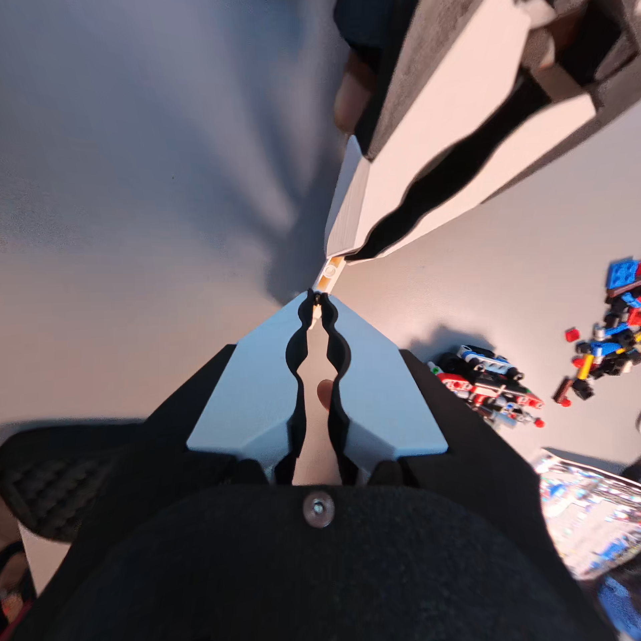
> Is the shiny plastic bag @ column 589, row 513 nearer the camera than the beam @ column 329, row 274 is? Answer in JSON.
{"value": false}
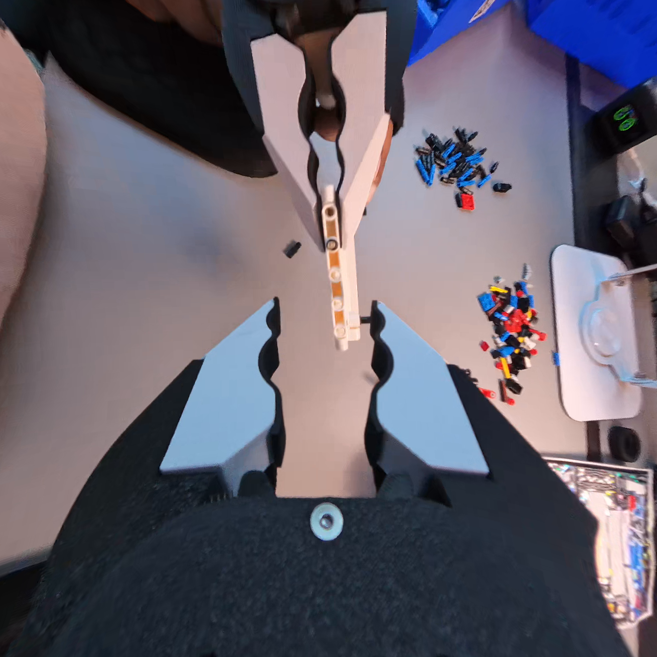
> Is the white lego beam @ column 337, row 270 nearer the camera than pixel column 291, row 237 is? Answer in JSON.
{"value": true}
